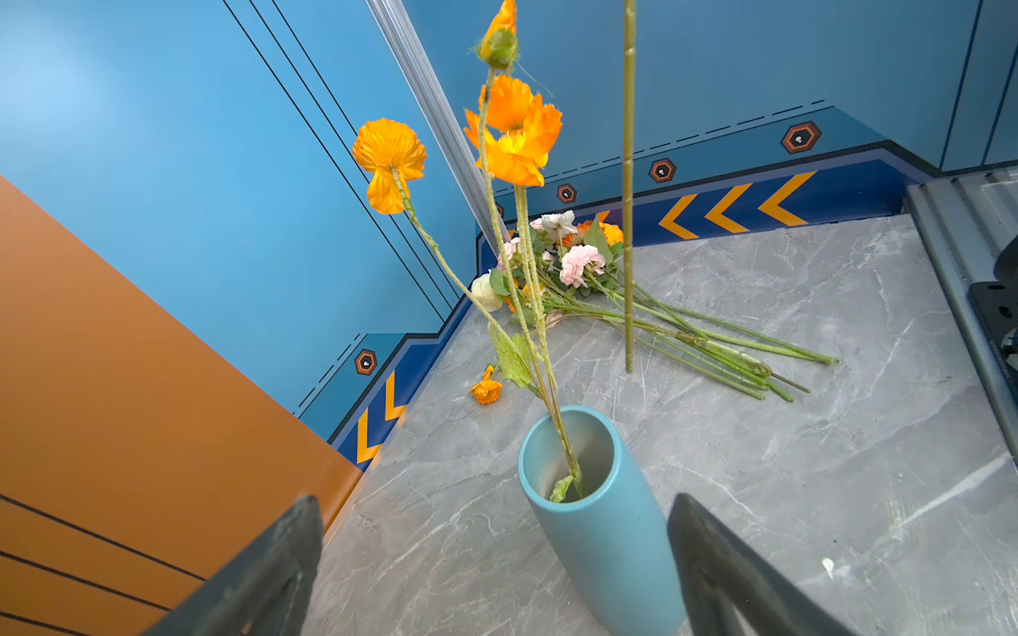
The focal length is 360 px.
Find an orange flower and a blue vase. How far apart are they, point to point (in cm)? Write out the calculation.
Orange flower: pixel (387, 147), depth ~ 30.6 cm
Blue vase: pixel (606, 533), depth ~ 21.8 cm
Gap across the image ~ 30.4 cm
Depth gap = 30.6 - 21.8 = 8.8 cm
Straight-line distance = sqrt(gap across the image**2 + depth gap**2) = sqrt(30.4**2 + 8.8**2) = 31.6 cm
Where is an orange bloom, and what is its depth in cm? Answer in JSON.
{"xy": [485, 391], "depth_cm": 58.5}
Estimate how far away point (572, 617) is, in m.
0.350
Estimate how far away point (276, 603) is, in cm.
7.7
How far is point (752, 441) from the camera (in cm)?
38.6
